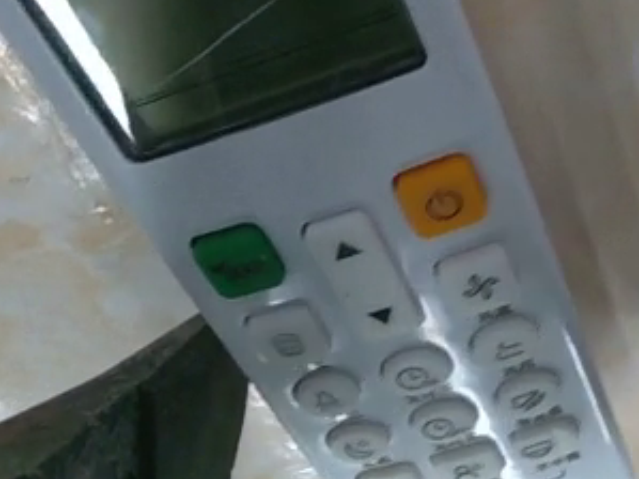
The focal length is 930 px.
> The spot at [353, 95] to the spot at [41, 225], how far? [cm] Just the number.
6
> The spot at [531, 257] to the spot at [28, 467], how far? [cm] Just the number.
6
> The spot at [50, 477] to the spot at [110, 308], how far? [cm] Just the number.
7
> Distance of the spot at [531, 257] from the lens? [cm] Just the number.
12
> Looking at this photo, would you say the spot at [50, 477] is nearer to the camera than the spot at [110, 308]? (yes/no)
yes
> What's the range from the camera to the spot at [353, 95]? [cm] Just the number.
10
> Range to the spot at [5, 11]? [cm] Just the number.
10
